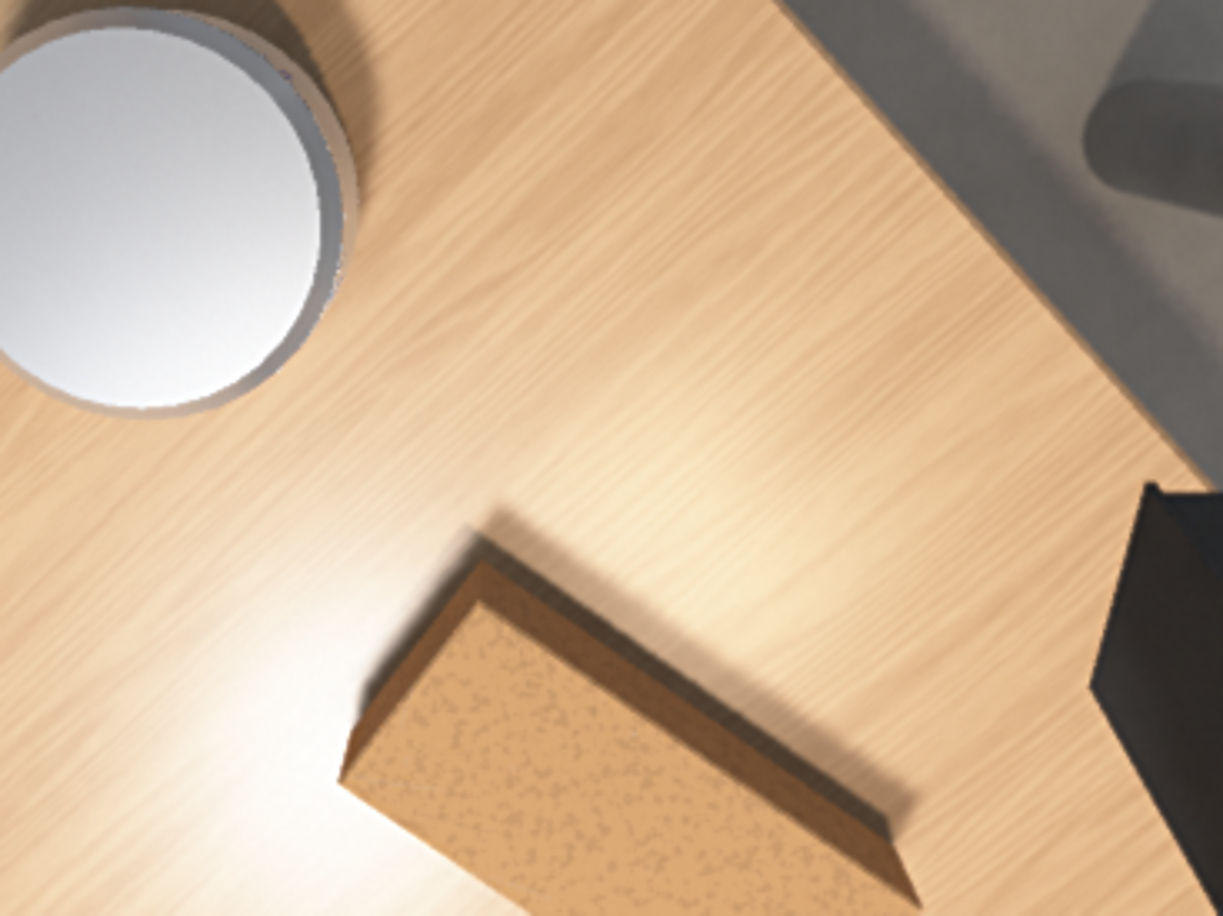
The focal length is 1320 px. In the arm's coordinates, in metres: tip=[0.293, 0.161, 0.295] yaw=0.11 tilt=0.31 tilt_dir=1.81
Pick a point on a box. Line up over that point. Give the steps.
Box: pixel (598, 781)
Spot straight below the gripper: (508, 213)
Gap right in the image ≈ 0.018 m
Gap up in the image ≈ -0.125 m
Image right, in the arm's axes = (cos(yaw), sin(yaw)) = (cos(0.11), sin(0.11)) = (0.994, 0.110)
Image up, in the arm's axes = (-sin(yaw), cos(yaw)) = (-0.110, 0.994)
Move = gap right × image right + gap up × image up = 0.018 × (0.994, 0.110) + (-0.125) × (-0.110, 0.994) = (0.032, -0.122) m
Target = tip + move = (0.293, 0.161) + (0.032, -0.122) = (0.325, 0.039) m
Distance to move = √(0.032² + (-0.122)²) = 0.126 m
Lined up already (within 0.02 m)? 0.126 ≥ 0.02, so no
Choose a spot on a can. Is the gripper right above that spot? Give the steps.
Can: pixel (144, 211)
Spot straight below the gripper: (508, 213)
Gap right in the image ≈ -0.073 m
Gap up in the image ≈ 0.006 m
Image right, in the arm's axes = (cos(yaw), sin(yaw)) = (cos(0.11), sin(0.11)) = (0.994, 0.110)
Image up, in the arm's axes = (-sin(yaw), cos(yaw)) = (-0.110, 0.994)
Move = gap right × image right + gap up × image up = -0.073 × (0.994, 0.110) + 0.006 × (-0.110, 0.994) = (-0.073, -0.002) m
Target = tip + move = (0.293, 0.161) + (-0.073, -0.002) = (0.220, 0.159) m
Distance to move = √((-0.073)² + (-0.002)²) = 0.073 m
Lined up (within 0.02 m)? 0.073 ≥ 0.02, so no
